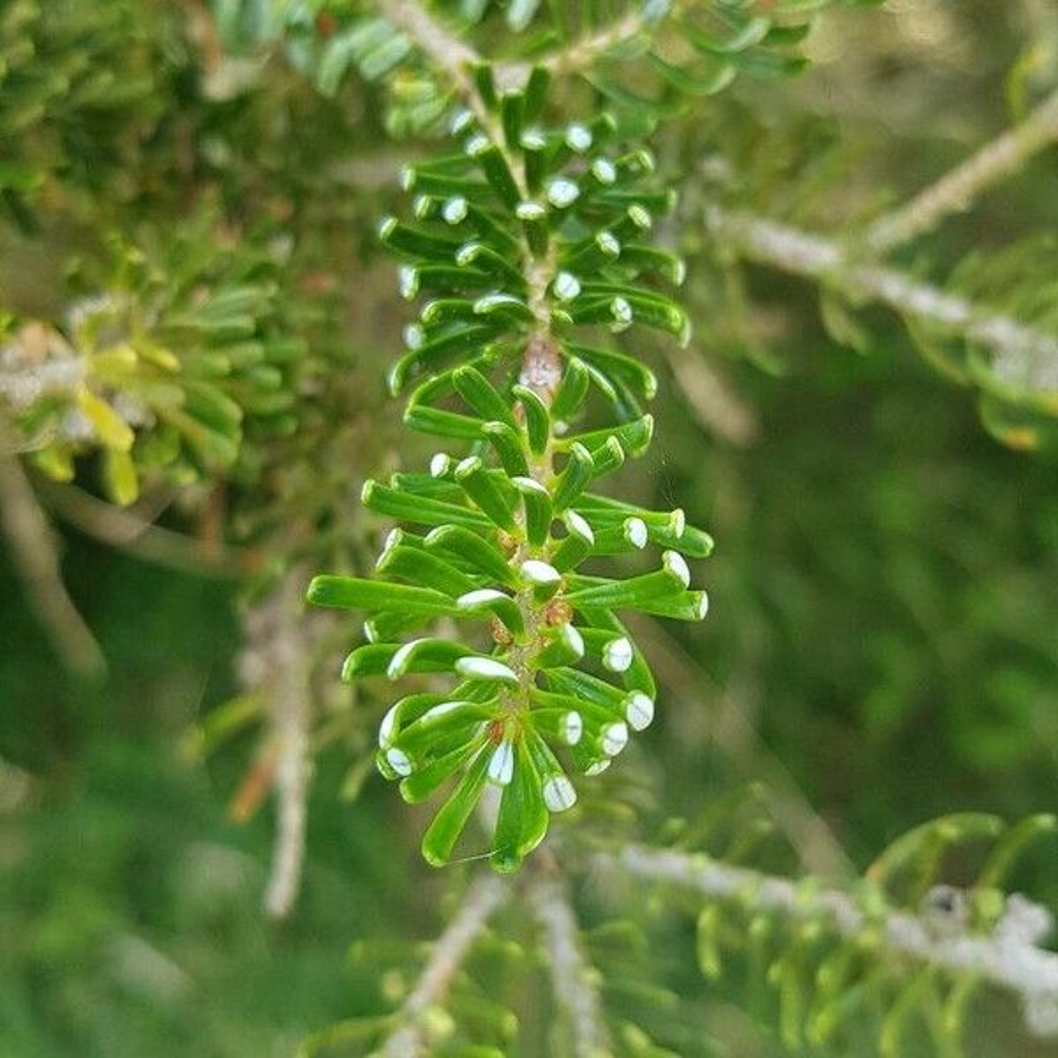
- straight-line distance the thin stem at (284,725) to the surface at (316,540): 38mm.
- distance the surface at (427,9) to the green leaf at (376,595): 101mm.
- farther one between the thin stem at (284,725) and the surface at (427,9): The thin stem at (284,725).
